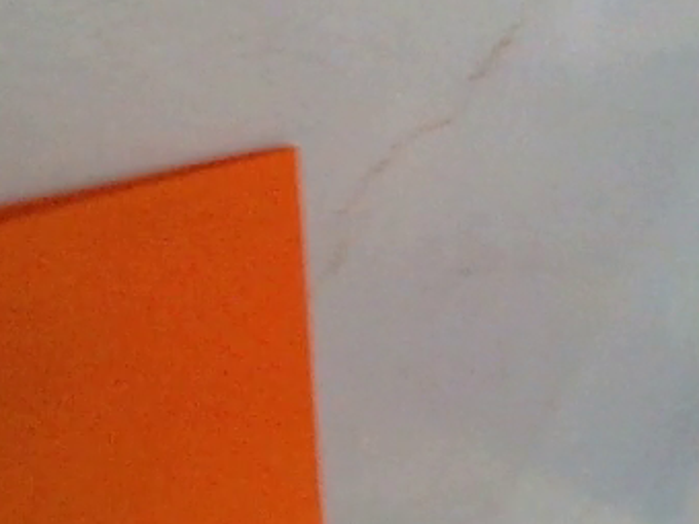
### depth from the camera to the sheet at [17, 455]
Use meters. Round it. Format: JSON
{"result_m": 0.12}

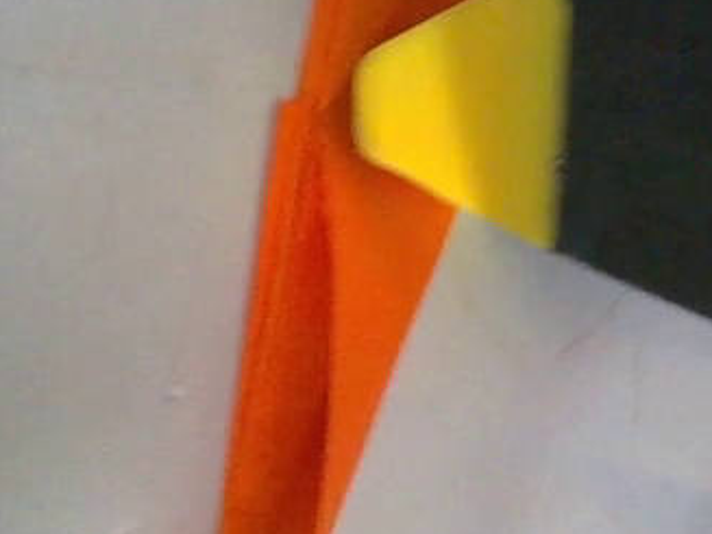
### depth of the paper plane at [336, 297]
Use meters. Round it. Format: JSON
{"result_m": 0.14}

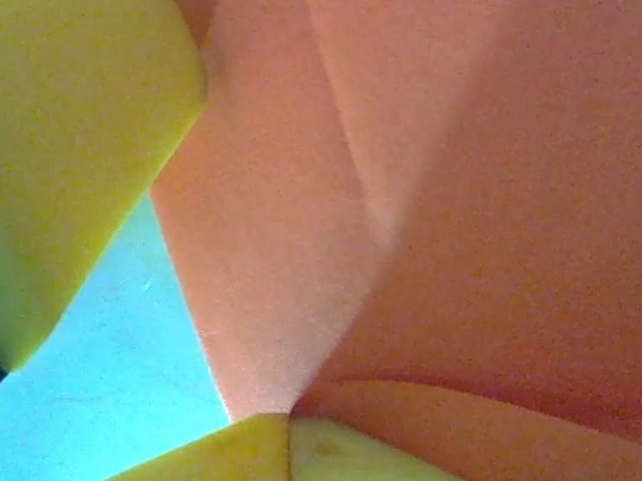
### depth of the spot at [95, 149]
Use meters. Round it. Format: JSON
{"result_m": 0.06}

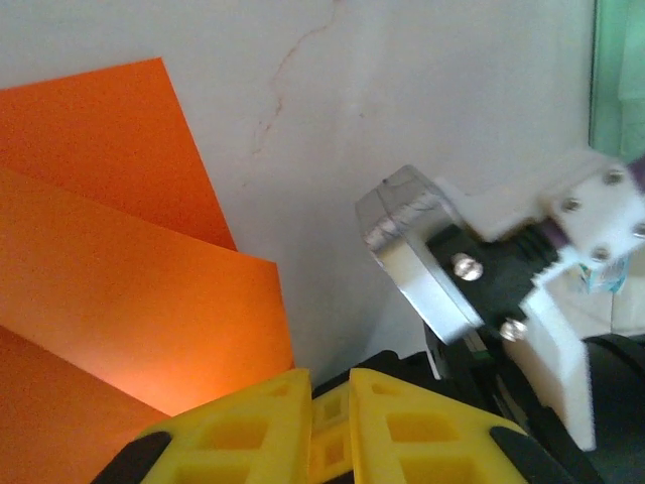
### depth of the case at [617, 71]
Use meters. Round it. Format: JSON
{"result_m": 0.38}

